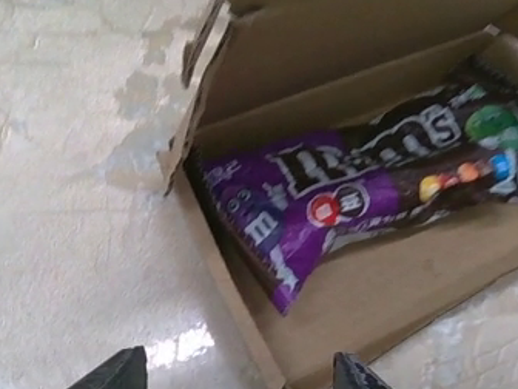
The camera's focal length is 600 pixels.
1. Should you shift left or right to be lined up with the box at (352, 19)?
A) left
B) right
B)
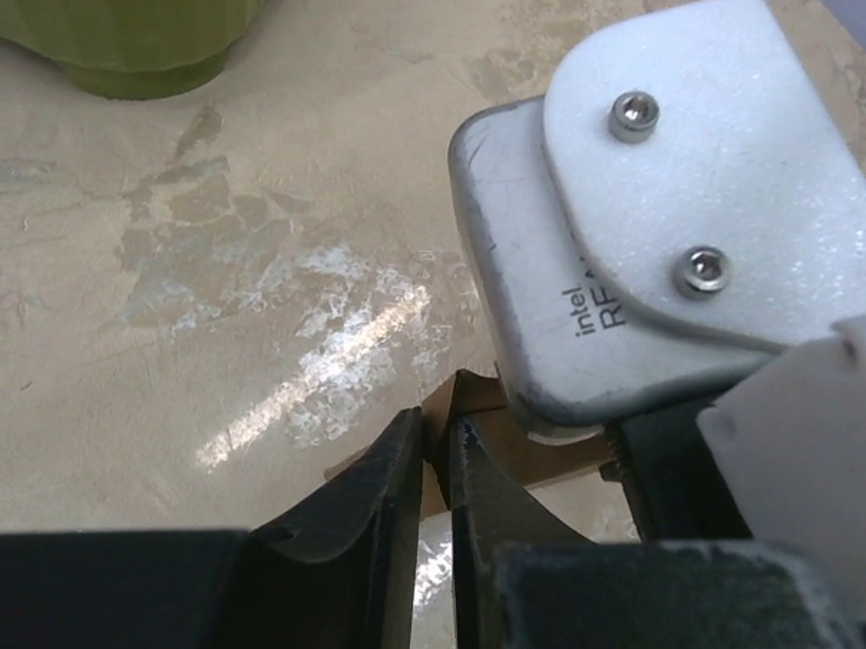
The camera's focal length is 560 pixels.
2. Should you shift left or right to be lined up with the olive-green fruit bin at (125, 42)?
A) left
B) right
A)
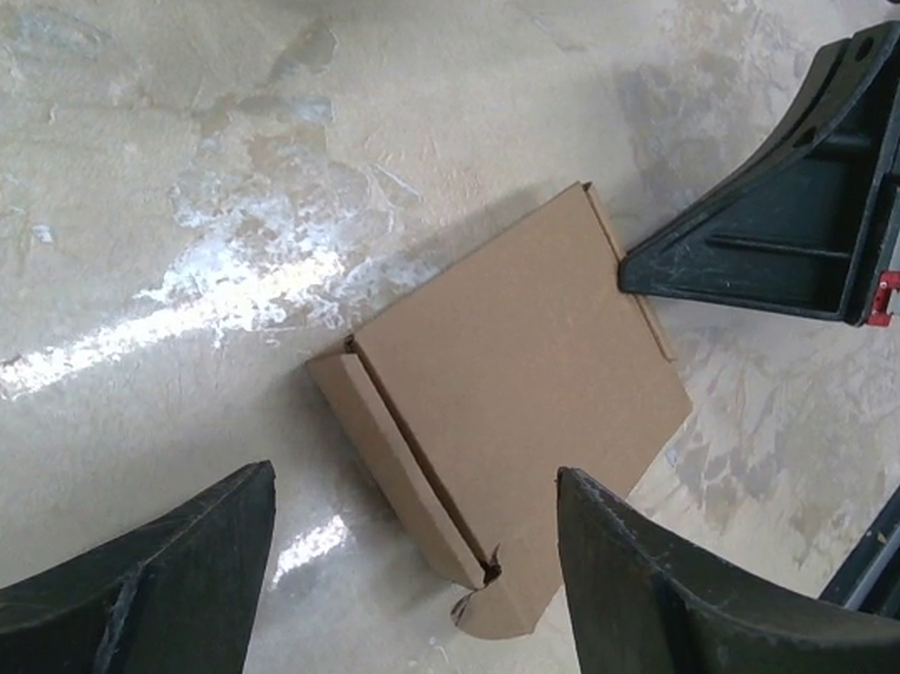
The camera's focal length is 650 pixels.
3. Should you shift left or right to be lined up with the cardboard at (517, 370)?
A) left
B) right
B)
